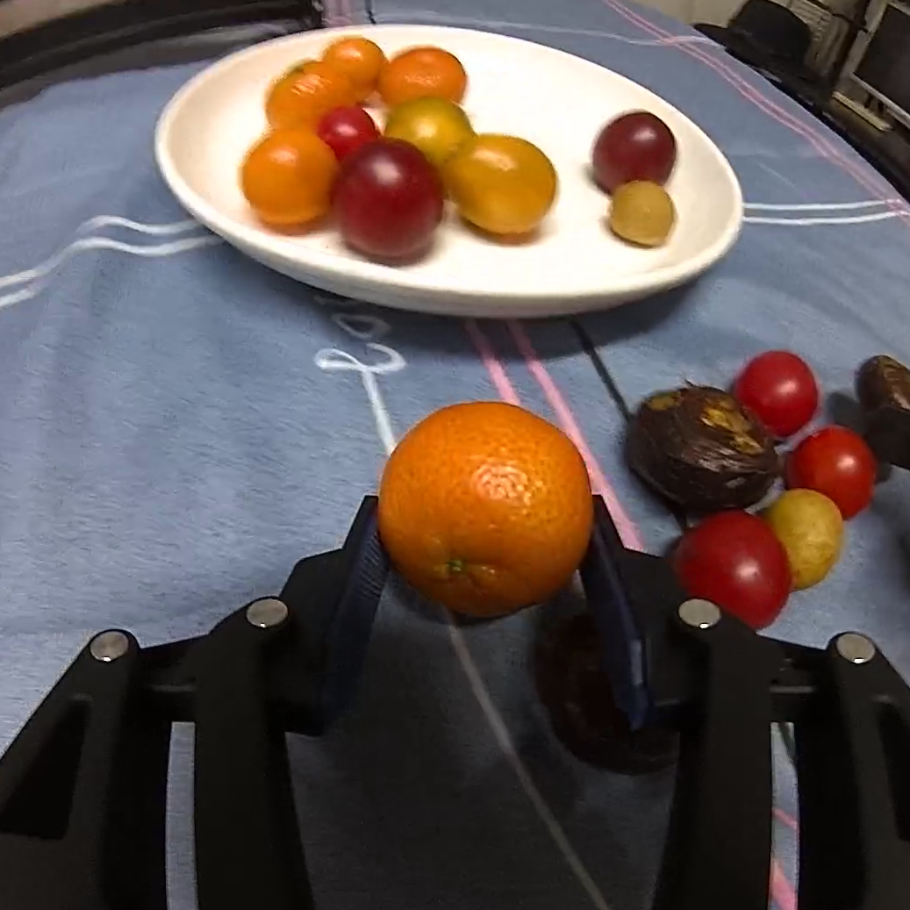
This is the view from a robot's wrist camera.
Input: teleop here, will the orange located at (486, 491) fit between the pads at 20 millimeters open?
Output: No
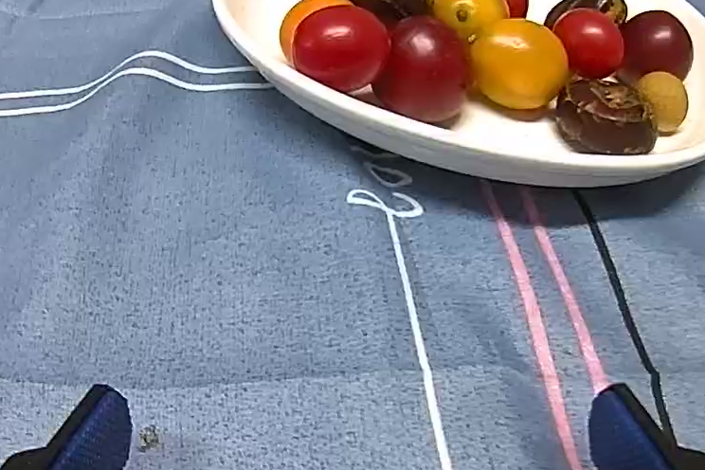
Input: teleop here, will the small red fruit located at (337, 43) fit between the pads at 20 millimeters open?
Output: No
